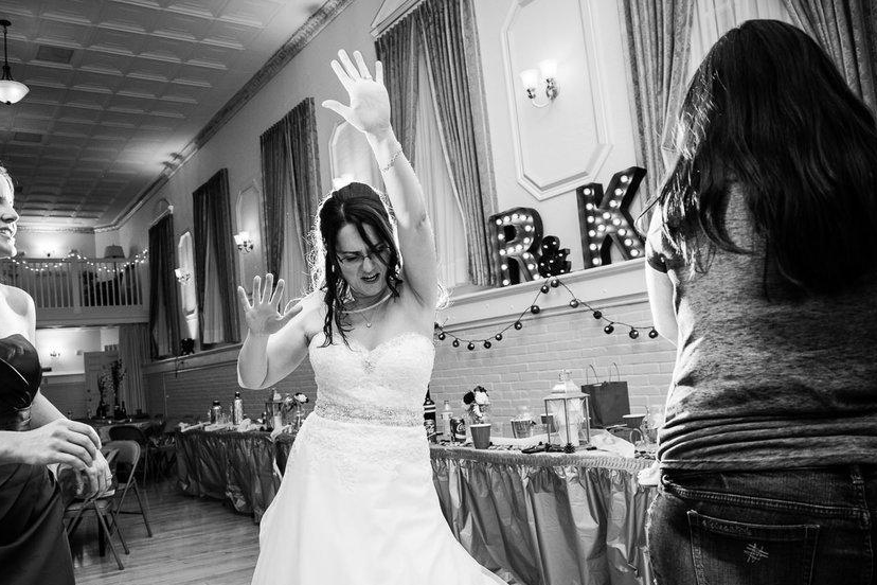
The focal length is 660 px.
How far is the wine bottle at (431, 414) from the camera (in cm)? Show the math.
Opposite edges: (429, 388), (432, 441)
Actual span: about 36.2 cm
Apparent span = sqrt((432 - 429)^2 + (441 - 388)^2) = 53 px
Depth = focal length * actual span / apparent span = 660 * 36.2 / 53 = 450.8 cm
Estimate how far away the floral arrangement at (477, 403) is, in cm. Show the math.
Opposite edges: (476, 385), (476, 424)
Actual span: about 23.3 cm
Apparent span = 424 - 385 = 39 px
Depth = focal length * actual span / apparent span = 660 * 23.3 / 39 = 394.3 cm
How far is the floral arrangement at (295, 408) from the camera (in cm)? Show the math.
Opposite edges: (296, 392), (295, 428)
Actual span: about 33.7 cm
Apparent span = sqrt((296 - 295)^2 + (428 - 392)^2) = 36 px
Depth = focal length * actual span / apparent span = 660 * 33.7 / 36 = 617.8 cm
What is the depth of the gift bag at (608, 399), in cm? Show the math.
Opposite edges: (592, 363), (592, 427)
Actual span: about 36.1 cm
Apparent span = 427 - 363 = 64 px
Depth = focal length * actual span / apparent span = 660 * 36.1 / 64 = 372.3 cm
